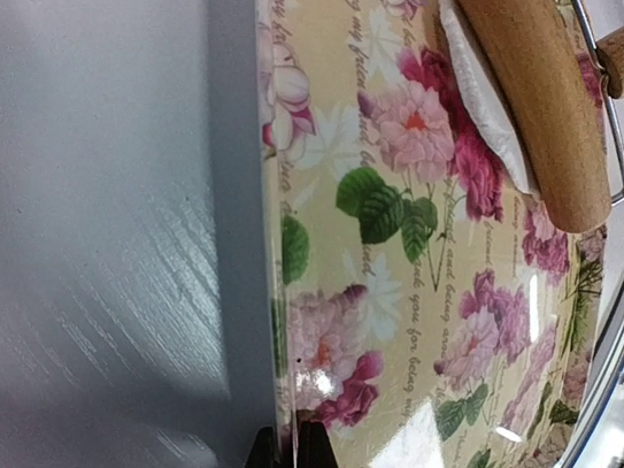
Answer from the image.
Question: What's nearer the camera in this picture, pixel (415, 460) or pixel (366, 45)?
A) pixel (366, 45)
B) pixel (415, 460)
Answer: A

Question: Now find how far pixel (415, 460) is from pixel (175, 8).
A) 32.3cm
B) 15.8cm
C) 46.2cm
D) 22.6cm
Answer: B

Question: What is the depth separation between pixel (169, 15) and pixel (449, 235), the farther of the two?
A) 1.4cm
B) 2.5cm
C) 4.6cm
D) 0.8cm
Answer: C

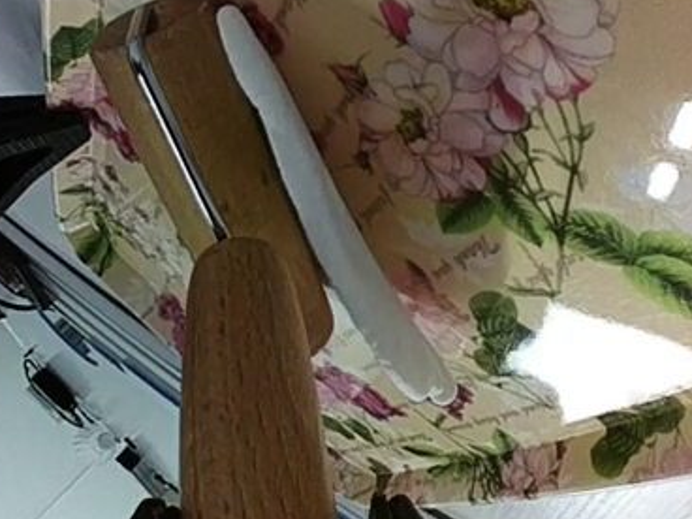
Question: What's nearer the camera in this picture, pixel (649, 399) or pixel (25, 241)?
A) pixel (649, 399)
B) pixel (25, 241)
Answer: A

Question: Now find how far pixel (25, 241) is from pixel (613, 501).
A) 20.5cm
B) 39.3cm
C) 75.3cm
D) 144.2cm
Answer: B

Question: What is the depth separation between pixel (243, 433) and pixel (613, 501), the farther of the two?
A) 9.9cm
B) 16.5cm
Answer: A

